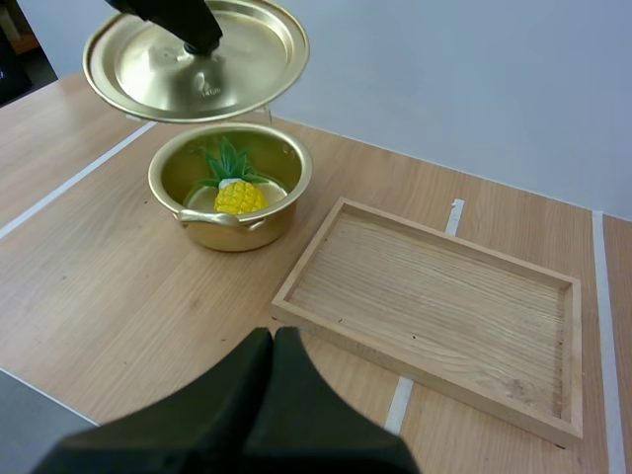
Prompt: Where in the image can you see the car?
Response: I can't tell, because I don't see any car.

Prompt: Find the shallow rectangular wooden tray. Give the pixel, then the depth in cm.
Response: (434, 286), 38.0 centimetres

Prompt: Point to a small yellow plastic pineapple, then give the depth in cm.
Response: (239, 196), 38.3 centimetres

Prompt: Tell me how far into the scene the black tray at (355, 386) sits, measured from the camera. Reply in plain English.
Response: I don't see the black tray anywhere in the frame.

